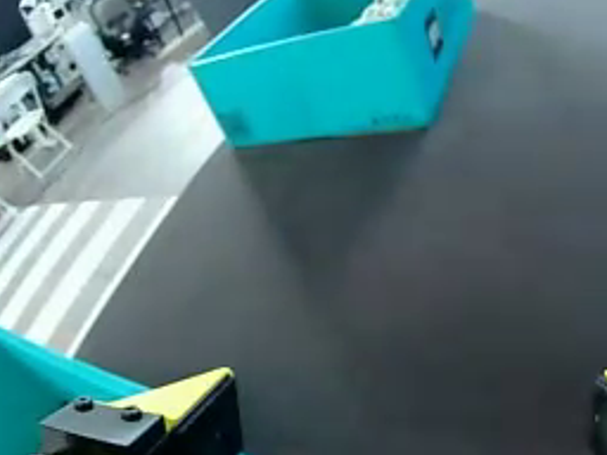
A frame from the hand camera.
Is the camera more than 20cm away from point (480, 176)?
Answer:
yep
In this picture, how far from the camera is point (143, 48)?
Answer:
Roughly 504.0cm.
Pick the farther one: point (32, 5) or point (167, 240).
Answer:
That's point (32, 5).
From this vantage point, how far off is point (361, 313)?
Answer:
The camera is 40.2cm from point (361, 313).
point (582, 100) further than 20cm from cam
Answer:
yep
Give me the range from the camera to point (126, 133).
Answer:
I'd say 348.2cm.
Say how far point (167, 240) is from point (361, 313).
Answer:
Close to 30.1cm.
